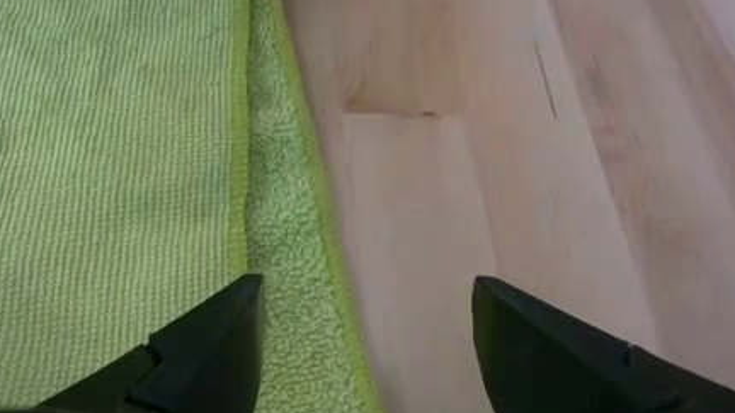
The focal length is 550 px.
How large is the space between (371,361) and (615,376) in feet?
0.299

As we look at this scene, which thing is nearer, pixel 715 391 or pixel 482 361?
pixel 715 391

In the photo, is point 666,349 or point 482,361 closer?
point 482,361

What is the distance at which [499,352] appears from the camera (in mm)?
94

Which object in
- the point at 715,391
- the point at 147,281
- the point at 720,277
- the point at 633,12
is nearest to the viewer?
the point at 715,391

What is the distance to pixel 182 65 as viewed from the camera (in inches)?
7.08

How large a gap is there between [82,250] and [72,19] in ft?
0.282

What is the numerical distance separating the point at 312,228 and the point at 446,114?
6.5cm

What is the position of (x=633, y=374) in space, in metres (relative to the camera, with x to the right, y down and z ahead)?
(0.032, 0.020, 0.069)

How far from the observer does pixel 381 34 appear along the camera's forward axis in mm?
203

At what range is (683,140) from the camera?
20.8cm

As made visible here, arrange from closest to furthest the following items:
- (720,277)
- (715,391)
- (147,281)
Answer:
1. (715,391)
2. (147,281)
3. (720,277)

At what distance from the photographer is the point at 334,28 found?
0.656 ft

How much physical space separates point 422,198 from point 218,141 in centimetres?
6.7

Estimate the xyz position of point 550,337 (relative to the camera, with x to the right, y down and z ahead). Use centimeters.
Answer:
(2.5, 1.8, 7.9)

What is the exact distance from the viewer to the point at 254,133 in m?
0.174

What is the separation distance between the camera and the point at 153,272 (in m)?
0.149

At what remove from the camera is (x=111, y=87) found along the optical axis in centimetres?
17.1

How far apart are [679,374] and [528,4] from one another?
0.607ft

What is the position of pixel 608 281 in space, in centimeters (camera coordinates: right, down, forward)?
(7.4, 2.3, 17.7)

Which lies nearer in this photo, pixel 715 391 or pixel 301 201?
pixel 715 391

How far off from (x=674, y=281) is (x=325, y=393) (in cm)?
11.7

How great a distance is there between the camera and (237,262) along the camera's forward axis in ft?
0.507
